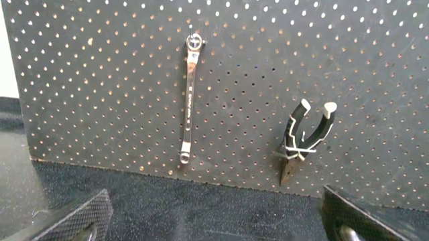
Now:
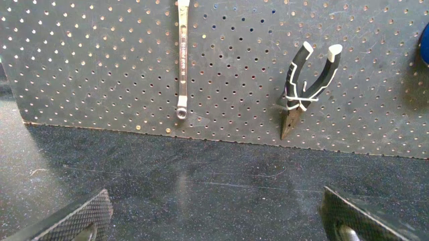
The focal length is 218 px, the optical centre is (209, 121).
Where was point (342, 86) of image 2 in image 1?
[339, 137]
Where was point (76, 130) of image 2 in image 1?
[80, 168]
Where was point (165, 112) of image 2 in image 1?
[168, 155]
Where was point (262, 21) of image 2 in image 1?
[263, 77]
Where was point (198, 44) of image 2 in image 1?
[203, 95]
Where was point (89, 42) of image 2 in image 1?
[103, 89]
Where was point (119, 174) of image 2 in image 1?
[120, 218]
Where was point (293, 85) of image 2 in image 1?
[292, 137]
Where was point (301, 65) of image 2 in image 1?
[299, 120]
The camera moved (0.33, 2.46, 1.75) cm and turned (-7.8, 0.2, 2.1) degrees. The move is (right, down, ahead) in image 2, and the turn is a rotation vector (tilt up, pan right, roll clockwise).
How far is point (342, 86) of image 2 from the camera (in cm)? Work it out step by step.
Same point in image 1: (339, 137)
Lens distortion: small
Corrected for the turn = (339, 137) rotated by (7.8, -0.2, -2.1) degrees = (338, 103)
Parallax in y = 103 - 86 = 17 px
Pixels from centre = 103 - 121 = -18 px
Depth = (focal length * move down - pixels from centre * move ahead) / parallax = (218 * 2.46 - (-18) * 1.75) / 17 = (536.28 - (-31.5)) / 17 = 567.78 / 17 = 33.4 cm
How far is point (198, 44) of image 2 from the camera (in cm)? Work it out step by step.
Same point in image 1: (203, 95)
Lens distortion: small
Corrected for the turn = (203, 95) rotated by (7.8, -0.2, -2.1) degrees = (201, 64)
Parallax in y = 64 - 44 = 20 px
Pixels from centre = 64 - 121 = -57 px
Depth = (focal length * move down - pixels from centre * move ahead) / parallax = (218 * 2.46 - (-57) * 1.75) / 20 = (536.28 - (-99.75)) / 20 = 636.03 / 20 = 31.8 cm
